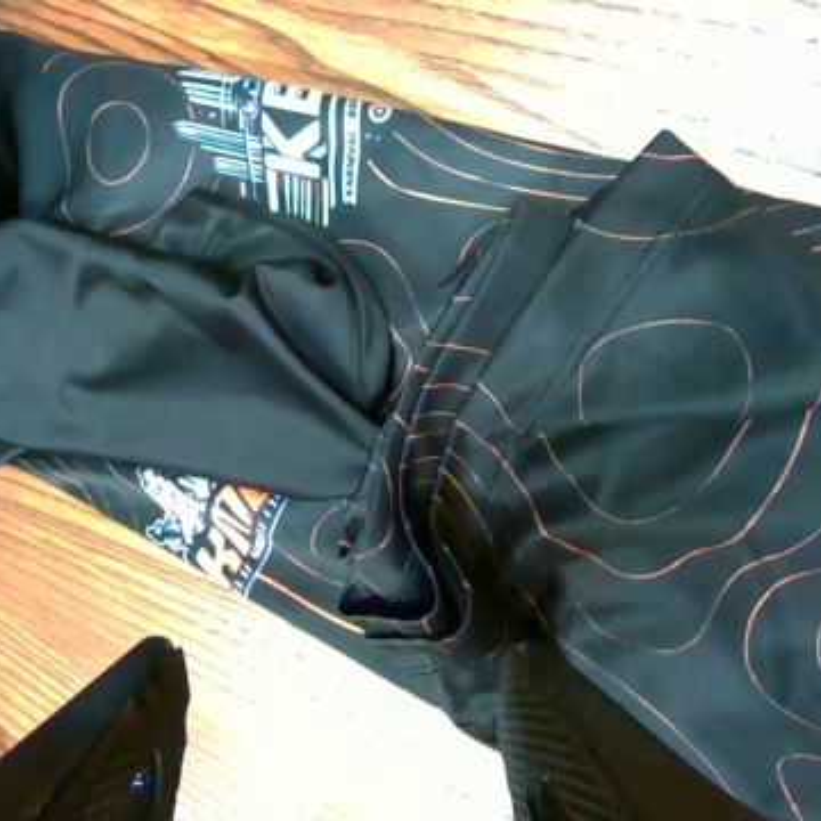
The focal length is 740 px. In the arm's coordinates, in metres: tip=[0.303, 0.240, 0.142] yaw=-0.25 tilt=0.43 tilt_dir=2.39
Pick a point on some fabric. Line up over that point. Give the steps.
Fabric: at (603, 409)
Spot straight below the gripper: (516, 430)
Error right in the picture ~ 0.024 m
Error up in the picture ~ 0.008 m
Picture right, in the arm's axes = (cos(yaw), sin(yaw)) = (cos(-0.25), sin(-0.25)) = (0.969, -0.247)
Picture up, in the arm's axes = (-sin(yaw), cos(yaw)) = (0.247, 0.969)
Move = error right * picture right + error up * picture up = 0.024 * (0.969, -0.247) + 0.008 * (0.247, 0.969) = (0.025, 0.002) m
Goal = tip + move = (0.303, 0.240) + (0.025, 0.002) = (0.328, 0.242) m
Length of the move = sqrt(0.025**2 + 0.002**2) = 0.025 m
Lined up before moving (within 0.02 m)? 0.025 >= 0.02, so no
